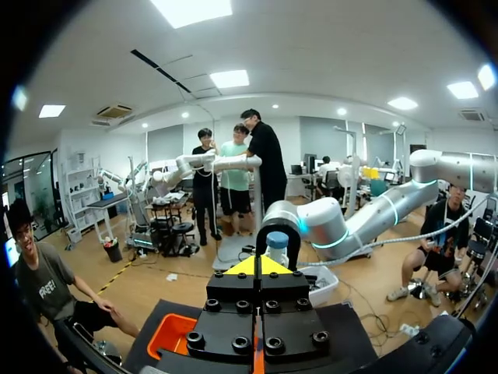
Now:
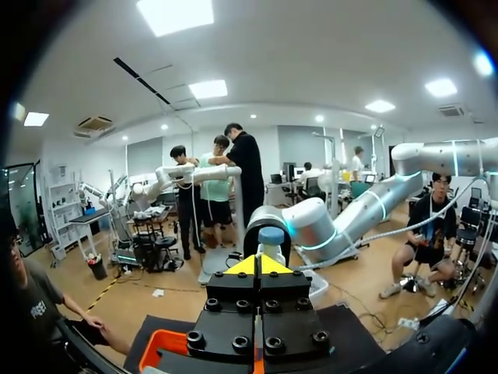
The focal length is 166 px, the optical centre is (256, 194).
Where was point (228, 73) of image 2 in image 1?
[249, 64]
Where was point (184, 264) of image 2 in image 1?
[199, 250]
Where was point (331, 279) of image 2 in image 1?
[342, 275]
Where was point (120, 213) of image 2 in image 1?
[138, 198]
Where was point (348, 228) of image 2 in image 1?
[360, 231]
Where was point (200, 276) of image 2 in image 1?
[214, 263]
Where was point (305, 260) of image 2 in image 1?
[318, 255]
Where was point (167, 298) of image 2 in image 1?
[180, 283]
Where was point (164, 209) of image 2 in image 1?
[183, 196]
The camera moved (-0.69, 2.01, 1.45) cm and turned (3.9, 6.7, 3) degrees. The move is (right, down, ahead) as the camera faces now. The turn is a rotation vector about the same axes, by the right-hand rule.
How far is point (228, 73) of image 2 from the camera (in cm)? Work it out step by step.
In image 1: (249, 64)
Lens distortion: too large to triangulate
Estimated depth ≈ 191.5 cm
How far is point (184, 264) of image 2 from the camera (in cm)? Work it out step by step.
In image 1: (199, 250)
Lens distortion: too large to triangulate
Estimated depth ≈ 200.5 cm
